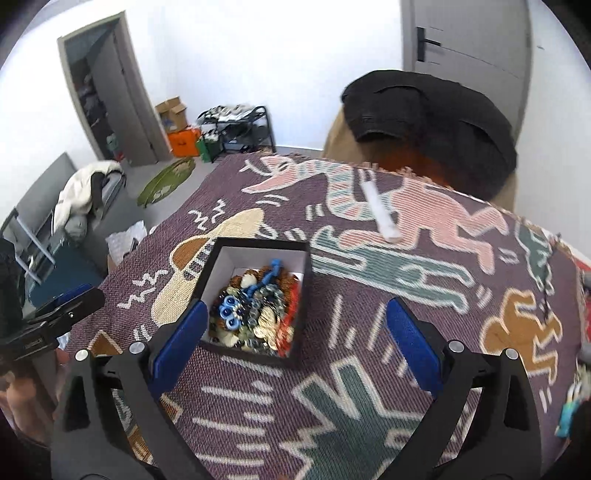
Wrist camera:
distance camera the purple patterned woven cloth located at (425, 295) about 226 millimetres
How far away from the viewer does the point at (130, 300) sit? about 264 millimetres
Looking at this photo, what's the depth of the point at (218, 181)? about 421 millimetres
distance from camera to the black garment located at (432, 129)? about 413 millimetres
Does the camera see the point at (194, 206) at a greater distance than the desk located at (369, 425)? yes
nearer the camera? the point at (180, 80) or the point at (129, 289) the point at (129, 289)
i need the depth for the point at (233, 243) about 246 millimetres
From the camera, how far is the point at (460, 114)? about 366 millimetres
